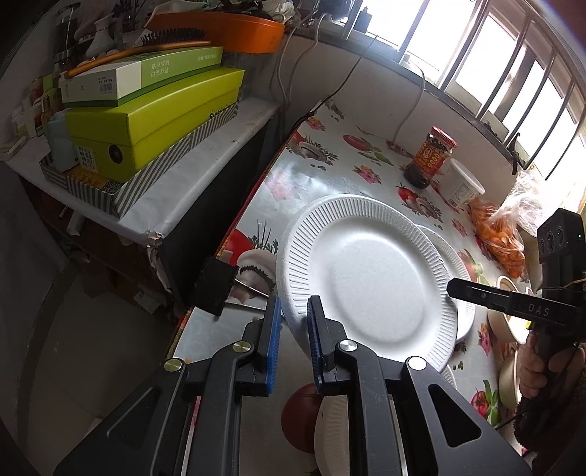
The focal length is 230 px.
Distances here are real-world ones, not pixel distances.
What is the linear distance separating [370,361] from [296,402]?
11.8cm

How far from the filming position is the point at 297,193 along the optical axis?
28.9 centimetres

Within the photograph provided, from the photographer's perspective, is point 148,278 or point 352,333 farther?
point 148,278

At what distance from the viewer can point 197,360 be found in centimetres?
14.5

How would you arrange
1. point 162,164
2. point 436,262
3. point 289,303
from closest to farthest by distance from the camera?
point 289,303 < point 436,262 < point 162,164

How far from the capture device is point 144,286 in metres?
0.43

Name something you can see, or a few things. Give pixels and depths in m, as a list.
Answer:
- white foam plate (366, 278): 0.167 m

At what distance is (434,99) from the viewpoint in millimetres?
399

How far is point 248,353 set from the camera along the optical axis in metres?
0.08

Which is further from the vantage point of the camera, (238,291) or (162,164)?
(162,164)

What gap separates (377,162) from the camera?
0.43 m

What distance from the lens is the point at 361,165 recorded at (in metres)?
0.40

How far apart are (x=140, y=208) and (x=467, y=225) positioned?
2.116 ft

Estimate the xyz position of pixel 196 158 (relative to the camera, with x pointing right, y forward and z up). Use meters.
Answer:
(-0.137, 0.287, 0.126)

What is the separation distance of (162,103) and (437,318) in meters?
0.34

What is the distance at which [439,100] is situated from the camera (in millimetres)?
396

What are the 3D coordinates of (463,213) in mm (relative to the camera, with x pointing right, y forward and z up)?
(452, 460, 86)

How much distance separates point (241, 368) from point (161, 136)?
25.7 cm
